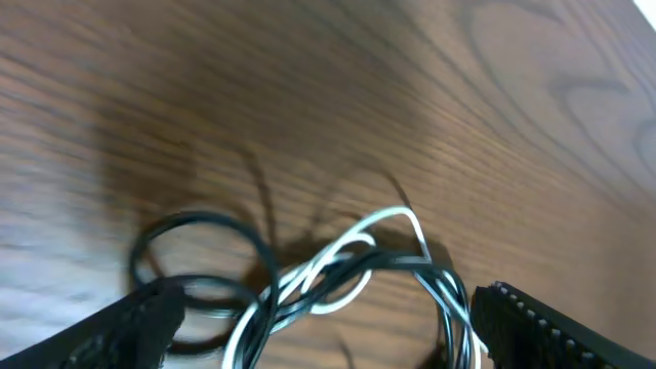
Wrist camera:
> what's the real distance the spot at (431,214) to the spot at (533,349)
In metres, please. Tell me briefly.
I get 0.119 meters.
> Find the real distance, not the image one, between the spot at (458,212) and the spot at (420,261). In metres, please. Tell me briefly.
The distance is about 0.047 meters.
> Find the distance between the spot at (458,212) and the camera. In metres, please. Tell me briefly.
The camera is 0.204 meters from the spot at (458,212).
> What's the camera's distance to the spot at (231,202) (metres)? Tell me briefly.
About 0.140 meters from the camera.
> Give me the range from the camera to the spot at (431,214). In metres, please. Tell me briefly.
Estimated at 0.194 meters.
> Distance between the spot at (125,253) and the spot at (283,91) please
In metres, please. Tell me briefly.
The distance is about 0.090 meters.
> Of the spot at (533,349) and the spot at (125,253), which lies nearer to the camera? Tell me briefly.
That's the spot at (533,349).
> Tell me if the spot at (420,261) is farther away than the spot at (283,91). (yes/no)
yes
